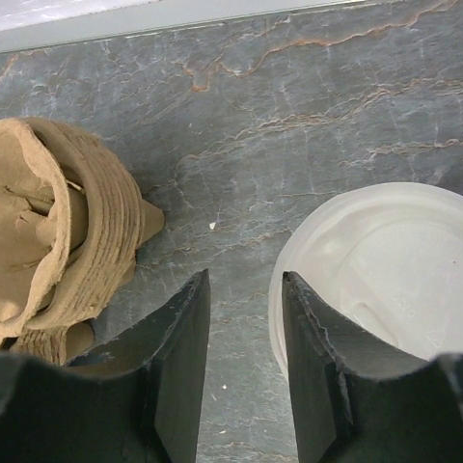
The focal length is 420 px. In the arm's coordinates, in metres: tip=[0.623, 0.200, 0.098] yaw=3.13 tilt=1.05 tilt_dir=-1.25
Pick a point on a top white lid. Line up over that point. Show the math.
Top white lid: at (403, 253)
Spot straight below the gripper: (321, 274)
Offset right in the image ~ 0.050 m
Offset up in the image ~ 0.009 m
Image right, in the arm's axes = (cos(yaw), sin(yaw)) = (cos(3.13), sin(3.13)) = (-1.000, 0.012)
Image up, in the arm's axes = (-sin(yaw), cos(yaw)) = (-0.012, -1.000)
Move = offset right * image right + offset up * image up = 0.050 * (-1.000, 0.012) + 0.009 * (-0.012, -1.000) = (-0.050, -0.008) m
New position = tip + move = (0.623, 0.200) + (-0.050, -0.008) = (0.573, 0.192) m
Length of the move = sqrt((-0.050)**2 + (-0.008)**2) = 0.051 m
Lined up already (within 0.02 m)? 0.051 >= 0.02, so no
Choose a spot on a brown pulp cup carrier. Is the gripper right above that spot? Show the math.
Brown pulp cup carrier: at (73, 200)
Spot straight below the gripper: (321, 274)
Offset right in the image ~ -0.099 m
Offset up in the image ~ 0.036 m
Image right, in the arm's axes = (cos(yaw), sin(yaw)) = (cos(3.13), sin(3.13)) = (-1.000, 0.012)
Image up, in the arm's axes = (-sin(yaw), cos(yaw)) = (-0.012, -1.000)
Move = offset right * image right + offset up * image up = -0.099 * (-1.000, 0.012) + 0.036 * (-0.012, -1.000) = (0.099, -0.037) m
New position = tip + move = (0.623, 0.200) + (0.099, -0.037) = (0.722, 0.163) m
Length of the move = sqrt(0.099**2 + (-0.037)**2) = 0.106 m
Lined up (within 0.02 m)? 0.106 >= 0.02, so no
